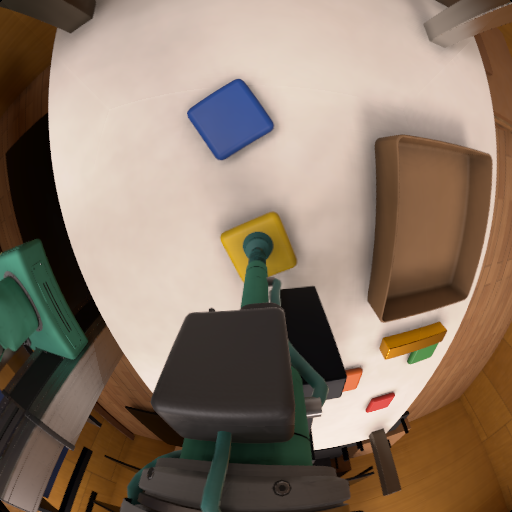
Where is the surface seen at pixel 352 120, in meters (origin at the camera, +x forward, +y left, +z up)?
(0.189, -0.106, 0.148)

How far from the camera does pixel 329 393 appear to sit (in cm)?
12.6

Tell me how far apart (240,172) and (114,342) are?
604 millimetres

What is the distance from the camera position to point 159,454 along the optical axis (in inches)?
88.35

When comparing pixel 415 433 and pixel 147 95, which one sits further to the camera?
pixel 415 433

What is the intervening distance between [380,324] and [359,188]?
0.22m

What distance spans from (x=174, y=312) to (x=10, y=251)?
43.7 cm

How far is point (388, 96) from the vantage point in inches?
6.74

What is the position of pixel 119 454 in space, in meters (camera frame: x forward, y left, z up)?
(1.972, 2.246, -3.266)

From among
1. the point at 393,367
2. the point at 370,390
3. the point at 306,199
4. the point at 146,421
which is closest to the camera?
the point at 306,199

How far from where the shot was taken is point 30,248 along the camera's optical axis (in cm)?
28.0

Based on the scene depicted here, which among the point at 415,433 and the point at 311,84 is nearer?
the point at 311,84

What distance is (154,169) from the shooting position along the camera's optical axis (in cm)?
21.8

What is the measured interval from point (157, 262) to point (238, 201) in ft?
0.44

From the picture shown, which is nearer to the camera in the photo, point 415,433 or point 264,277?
point 264,277

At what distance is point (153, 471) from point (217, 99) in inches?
9.93

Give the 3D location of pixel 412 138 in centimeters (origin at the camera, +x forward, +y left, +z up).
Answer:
(14.9, -15.1, 11.3)

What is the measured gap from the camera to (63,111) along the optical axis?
174mm

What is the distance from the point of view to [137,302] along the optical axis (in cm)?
29.4

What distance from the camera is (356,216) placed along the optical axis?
0.766 feet

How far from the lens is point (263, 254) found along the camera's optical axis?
19.8 cm

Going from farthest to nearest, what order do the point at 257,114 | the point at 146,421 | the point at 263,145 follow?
the point at 146,421 > the point at 263,145 > the point at 257,114

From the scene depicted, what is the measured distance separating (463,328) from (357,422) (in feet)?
6.17
